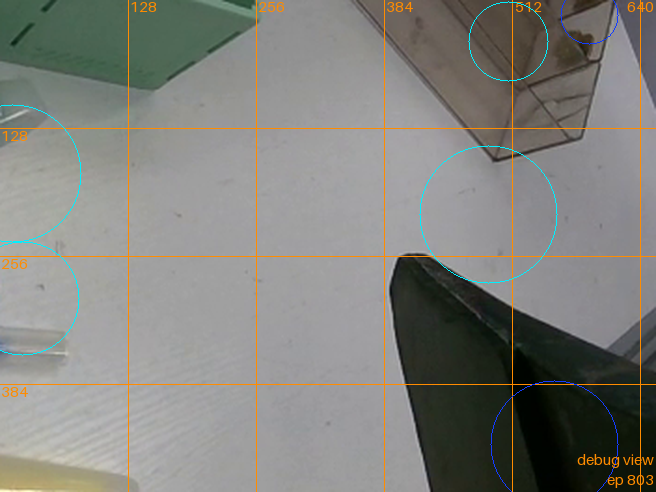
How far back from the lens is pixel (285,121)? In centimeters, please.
About 42.2 centimeters.

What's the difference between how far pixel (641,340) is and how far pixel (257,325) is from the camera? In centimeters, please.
Estimated 27.7 centimeters.

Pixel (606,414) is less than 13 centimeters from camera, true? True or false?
True.

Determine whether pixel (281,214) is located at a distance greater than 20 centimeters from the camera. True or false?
True.

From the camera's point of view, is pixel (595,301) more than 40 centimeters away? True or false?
True.

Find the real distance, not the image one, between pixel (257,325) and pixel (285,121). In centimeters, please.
I'd say 12.0 centimeters.

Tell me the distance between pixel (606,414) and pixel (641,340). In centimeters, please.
approx 63.4 centimeters

